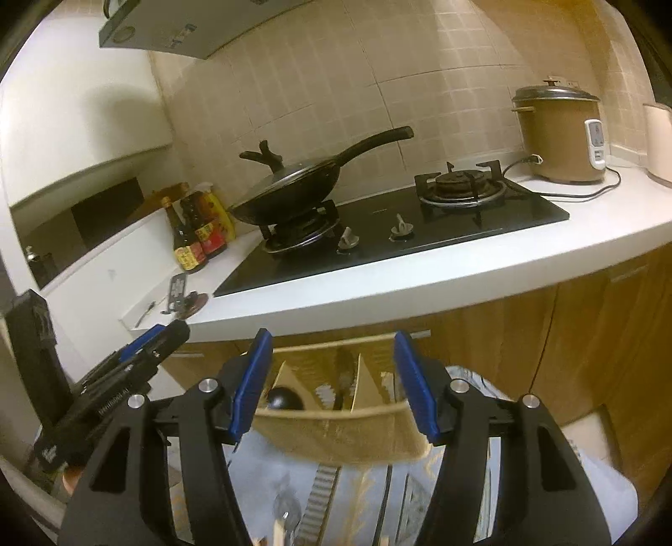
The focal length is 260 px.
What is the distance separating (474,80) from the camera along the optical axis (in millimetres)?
568

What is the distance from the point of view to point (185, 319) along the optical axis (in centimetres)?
47.6

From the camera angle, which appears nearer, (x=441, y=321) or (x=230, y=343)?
(x=441, y=321)

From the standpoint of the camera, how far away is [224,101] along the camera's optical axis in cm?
73.8

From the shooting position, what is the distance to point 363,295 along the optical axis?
342 millimetres

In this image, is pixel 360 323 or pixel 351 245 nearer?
pixel 360 323

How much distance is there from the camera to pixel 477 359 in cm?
39.0

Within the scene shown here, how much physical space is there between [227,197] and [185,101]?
476 millimetres

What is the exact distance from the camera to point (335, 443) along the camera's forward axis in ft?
0.675

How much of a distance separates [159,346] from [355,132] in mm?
811

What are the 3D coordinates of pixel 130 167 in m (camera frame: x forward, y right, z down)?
(0.754, -0.844, -0.439)

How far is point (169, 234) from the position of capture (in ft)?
2.565

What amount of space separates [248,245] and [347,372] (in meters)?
0.662

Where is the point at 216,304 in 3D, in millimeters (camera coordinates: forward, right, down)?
(486, -239, 63)

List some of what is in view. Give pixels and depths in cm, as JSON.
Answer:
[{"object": "basket", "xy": [336, 432], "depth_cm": 18.6}]

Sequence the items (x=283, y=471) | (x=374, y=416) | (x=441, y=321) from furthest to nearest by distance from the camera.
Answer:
(x=441, y=321), (x=283, y=471), (x=374, y=416)

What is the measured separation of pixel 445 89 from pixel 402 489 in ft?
3.130

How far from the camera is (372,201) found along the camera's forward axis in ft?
2.337
